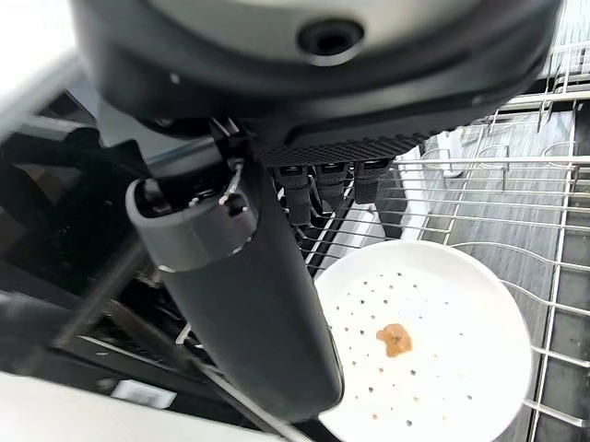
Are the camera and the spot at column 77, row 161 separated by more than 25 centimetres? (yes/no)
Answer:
no
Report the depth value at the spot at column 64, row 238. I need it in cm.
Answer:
about 17.4 centimetres
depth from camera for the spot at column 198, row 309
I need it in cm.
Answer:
about 6.7 centimetres
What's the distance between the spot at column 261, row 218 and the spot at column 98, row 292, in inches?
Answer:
about 7.5 inches
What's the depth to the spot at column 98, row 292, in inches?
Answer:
about 7.6 inches
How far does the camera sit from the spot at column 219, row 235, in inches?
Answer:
about 2.2 inches
